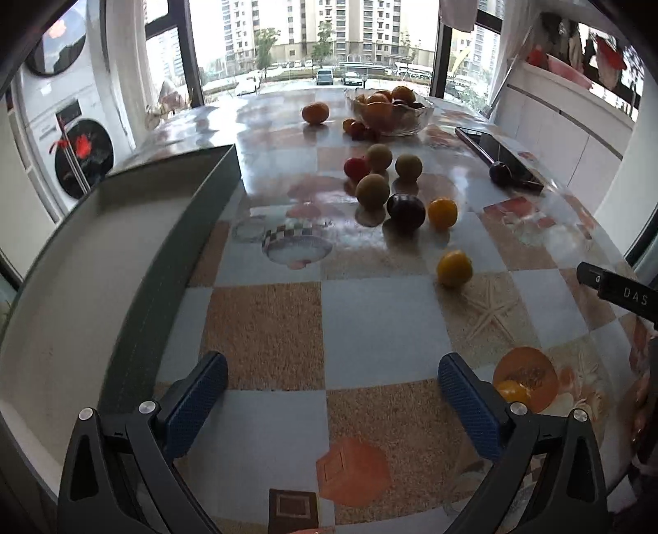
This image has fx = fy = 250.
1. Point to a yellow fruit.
(x=454, y=268)
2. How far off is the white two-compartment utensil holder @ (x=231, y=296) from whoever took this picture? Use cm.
not in the image
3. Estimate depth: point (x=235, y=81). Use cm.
roughly 202.2 centimetres
